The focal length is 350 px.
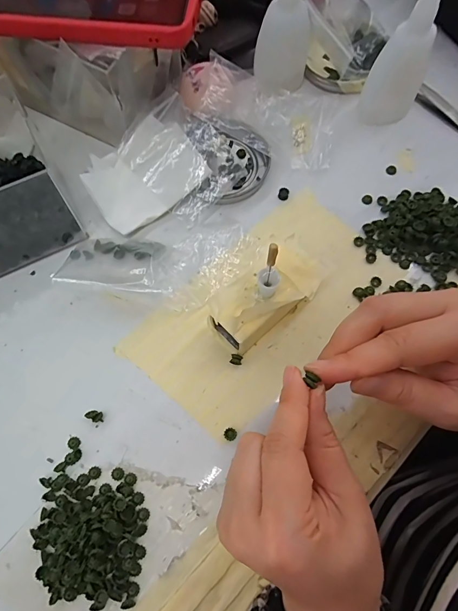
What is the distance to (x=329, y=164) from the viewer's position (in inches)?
12.38

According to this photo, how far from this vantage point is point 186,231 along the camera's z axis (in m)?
0.295

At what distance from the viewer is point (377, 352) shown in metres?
0.167

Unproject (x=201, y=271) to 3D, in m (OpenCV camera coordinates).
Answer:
(-0.022, -0.021, 0.279)

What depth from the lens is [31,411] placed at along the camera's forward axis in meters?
0.235

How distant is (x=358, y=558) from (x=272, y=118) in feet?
1.087

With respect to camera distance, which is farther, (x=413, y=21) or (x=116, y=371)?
(x=413, y=21)

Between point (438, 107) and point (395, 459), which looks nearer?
point (395, 459)

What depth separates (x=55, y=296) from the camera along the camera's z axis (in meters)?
0.273

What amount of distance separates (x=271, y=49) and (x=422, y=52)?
11.7cm

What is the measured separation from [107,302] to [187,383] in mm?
89

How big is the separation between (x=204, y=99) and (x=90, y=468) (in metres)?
0.306

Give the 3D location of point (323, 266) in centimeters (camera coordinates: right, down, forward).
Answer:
(6.4, -2.2, 24.6)

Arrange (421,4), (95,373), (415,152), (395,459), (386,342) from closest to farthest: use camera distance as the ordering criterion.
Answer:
(386,342) < (395,459) < (95,373) < (421,4) < (415,152)

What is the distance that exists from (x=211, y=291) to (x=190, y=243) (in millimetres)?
47

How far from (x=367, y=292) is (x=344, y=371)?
0.397 feet

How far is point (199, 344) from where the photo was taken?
256 mm

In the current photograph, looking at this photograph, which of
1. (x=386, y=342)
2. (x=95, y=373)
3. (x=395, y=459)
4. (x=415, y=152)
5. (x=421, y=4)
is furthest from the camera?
(x=415, y=152)

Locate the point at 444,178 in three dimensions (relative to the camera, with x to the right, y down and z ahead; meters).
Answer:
(0.178, -0.098, 0.315)

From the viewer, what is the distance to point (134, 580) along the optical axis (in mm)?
191

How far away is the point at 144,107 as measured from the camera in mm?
310

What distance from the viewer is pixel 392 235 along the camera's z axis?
0.284 metres

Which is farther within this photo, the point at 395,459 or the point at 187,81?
the point at 187,81
